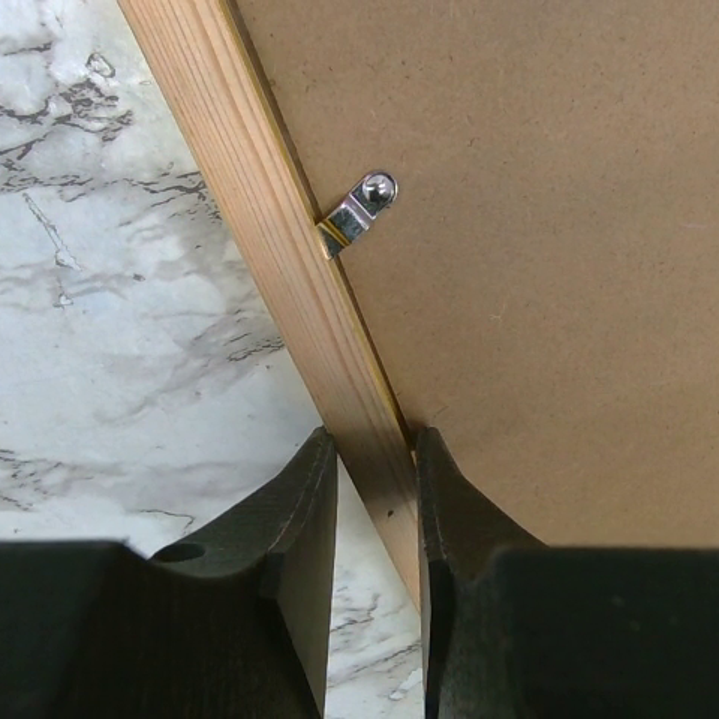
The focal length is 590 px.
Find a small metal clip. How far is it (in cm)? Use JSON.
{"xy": [372, 195], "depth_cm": 12.3}
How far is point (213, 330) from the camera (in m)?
0.14
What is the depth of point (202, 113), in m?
0.11
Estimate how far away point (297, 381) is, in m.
0.15
